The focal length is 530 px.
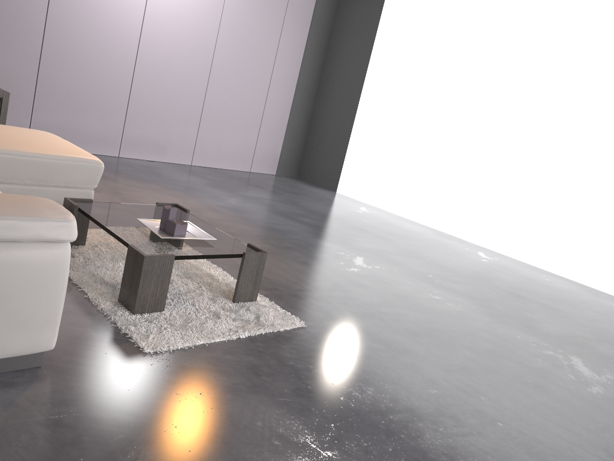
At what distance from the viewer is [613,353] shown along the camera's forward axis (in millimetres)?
3454

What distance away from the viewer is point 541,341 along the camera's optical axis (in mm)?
3349

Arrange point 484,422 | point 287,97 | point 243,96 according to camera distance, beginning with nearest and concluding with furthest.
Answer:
point 484,422 → point 243,96 → point 287,97

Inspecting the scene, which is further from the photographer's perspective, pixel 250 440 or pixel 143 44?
pixel 143 44

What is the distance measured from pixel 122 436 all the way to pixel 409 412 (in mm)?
1080

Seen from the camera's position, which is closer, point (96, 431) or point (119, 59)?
point (96, 431)

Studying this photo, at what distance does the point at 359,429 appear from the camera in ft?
6.26

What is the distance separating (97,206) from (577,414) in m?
2.58

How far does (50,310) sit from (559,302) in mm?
4029

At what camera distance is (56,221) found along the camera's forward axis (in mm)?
1657

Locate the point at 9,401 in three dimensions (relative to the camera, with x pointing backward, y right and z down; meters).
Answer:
(-1.60, -0.88, 0.50)

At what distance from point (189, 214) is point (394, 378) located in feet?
5.10

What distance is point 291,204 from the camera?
19.3 feet

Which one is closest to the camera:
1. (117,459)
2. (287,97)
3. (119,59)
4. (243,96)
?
(117,459)

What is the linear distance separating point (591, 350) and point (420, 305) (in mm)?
1110

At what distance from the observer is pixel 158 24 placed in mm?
5983

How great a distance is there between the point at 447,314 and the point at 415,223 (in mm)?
3367

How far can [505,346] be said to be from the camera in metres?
3.10

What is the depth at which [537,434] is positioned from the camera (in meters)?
2.19

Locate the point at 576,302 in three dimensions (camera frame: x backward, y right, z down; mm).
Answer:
(-4615, 2322, 616)

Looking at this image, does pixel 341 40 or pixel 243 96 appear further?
pixel 341 40

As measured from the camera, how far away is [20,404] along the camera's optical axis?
160 cm

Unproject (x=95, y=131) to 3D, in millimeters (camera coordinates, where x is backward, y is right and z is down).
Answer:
(-5895, -2368, -1111)
